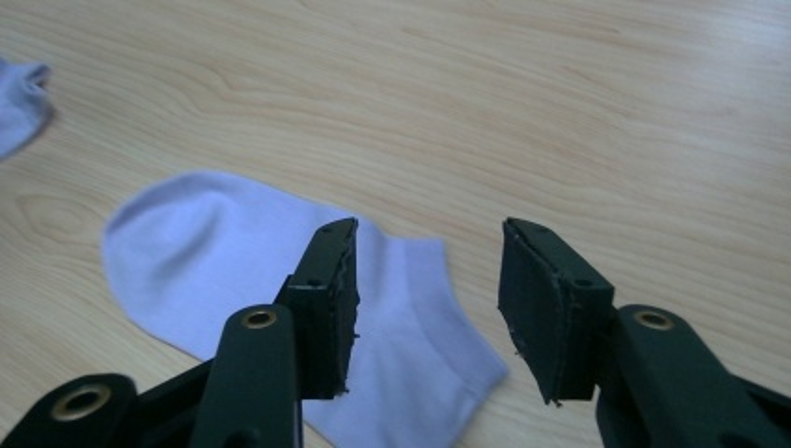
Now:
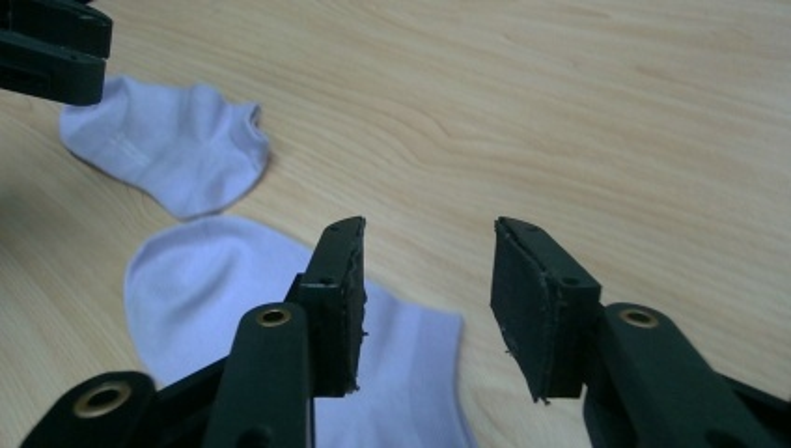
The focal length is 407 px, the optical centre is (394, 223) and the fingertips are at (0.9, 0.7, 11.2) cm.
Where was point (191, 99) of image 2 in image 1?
out of view
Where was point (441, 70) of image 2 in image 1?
[236, 32]
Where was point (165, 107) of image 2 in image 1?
out of view
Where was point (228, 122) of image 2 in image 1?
[8, 81]
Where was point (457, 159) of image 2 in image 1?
[234, 107]
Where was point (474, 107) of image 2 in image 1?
[259, 63]
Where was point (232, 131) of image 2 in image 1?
[9, 89]
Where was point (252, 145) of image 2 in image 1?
[27, 100]
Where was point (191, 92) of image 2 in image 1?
out of view
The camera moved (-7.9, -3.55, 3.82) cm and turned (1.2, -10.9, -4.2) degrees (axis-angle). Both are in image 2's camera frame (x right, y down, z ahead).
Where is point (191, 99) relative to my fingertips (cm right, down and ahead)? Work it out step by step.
Same point in image 1: out of view, so can't triangulate
Depth by eye ≈ 26.8 cm
Right of the camera = (x - centre x) · depth / focal length = (191 - 394) · 26.8 / 407 = -13.4 cm
Down from the camera = (y - centre y) · depth / focal length = (99 - 223) · 26.8 / 407 = -8.2 cm
From the fingertips = (right, down, depth) - fingertips = (-13.4, -8.2, 26.8) - (0.9, 0.7, 11.2) = (-14.3, -8.9, 15.6) cm
If I closed now, would that point be between the fingertips? no
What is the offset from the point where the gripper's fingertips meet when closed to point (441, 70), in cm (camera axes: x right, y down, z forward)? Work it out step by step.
Same point in image 1: (236, 32)
Lens distortion: small
Without the rotation = (236, 32) rotated by (-1.2, 10.9, 4.2) degrees = (334, 44)
Disparity in x = 334 - 441 = -107 px
Pixels from centre = 334 - 394 = -60 px
Depth = (focal length · move right - pixels from centre · move ahead) / disparity = (407 · (-7.9) - (-60) · 3.82) / (-107) = (-3215.3 - (-229.2)) / (-107) = -2986.1 / (-107) = 27.9 cm
Right of the camera = (x - centre x) · depth / focal length = (441 - 394) · 27.9 / 407 = 3.2 cm
Down from the camera = (y - centre y) · depth / focal length = (70 - 223) · 27.9 / 407 = -10.5 cm
From the fingertips = (right, down, depth) - fingertips = (3.2, -10.5, 27.9) - (0.9, 0.7, 11.2) = (2.3, -11.2, 16.7) cm
If I closed now, would that point be between the fingertips? no
